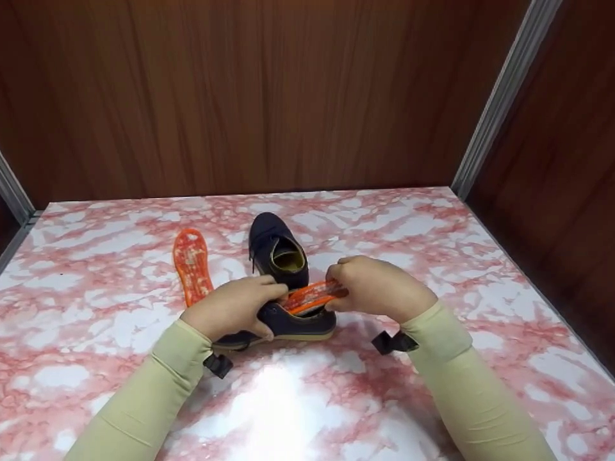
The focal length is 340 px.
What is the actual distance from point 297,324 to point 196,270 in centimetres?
26.6

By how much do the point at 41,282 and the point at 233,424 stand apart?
1.614 ft

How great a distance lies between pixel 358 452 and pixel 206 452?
213 mm

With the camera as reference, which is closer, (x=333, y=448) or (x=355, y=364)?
(x=333, y=448)

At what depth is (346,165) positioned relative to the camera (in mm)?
935

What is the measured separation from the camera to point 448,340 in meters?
0.43

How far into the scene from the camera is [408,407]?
0.54 meters

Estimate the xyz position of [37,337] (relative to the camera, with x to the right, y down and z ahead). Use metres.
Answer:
(-0.478, 0.190, 0.551)

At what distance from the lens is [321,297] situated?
1.846 ft

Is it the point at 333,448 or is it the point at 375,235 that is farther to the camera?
the point at 375,235

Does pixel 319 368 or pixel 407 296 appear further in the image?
pixel 319 368

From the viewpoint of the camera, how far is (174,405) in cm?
42.2

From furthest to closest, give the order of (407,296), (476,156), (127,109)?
(476,156), (127,109), (407,296)

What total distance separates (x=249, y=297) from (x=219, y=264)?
244mm

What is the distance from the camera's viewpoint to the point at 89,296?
0.62m

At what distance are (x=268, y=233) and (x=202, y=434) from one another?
363 mm

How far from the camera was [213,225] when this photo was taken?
0.81 m

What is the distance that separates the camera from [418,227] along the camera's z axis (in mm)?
862

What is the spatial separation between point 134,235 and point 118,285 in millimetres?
151

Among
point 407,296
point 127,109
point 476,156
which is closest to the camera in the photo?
point 407,296

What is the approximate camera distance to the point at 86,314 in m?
0.59

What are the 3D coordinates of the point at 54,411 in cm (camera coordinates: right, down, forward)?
(-37.9, 27.2, 46.8)

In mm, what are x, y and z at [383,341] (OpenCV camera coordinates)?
(105, 156, 486)
